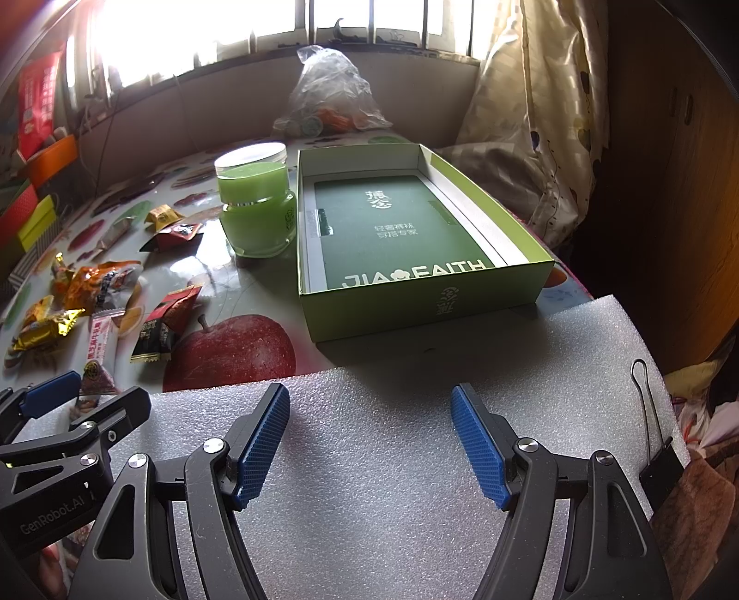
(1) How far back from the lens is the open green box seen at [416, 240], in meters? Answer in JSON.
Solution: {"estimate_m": 0.209}
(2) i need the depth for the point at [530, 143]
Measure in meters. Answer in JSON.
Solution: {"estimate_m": 0.494}
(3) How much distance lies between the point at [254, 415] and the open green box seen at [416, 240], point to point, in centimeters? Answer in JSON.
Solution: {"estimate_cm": 16.9}
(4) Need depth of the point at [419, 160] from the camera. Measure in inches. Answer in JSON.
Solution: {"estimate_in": 12.2}
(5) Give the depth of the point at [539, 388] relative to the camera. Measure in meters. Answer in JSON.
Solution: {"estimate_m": 0.122}
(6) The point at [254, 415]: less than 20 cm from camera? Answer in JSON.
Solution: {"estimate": true}
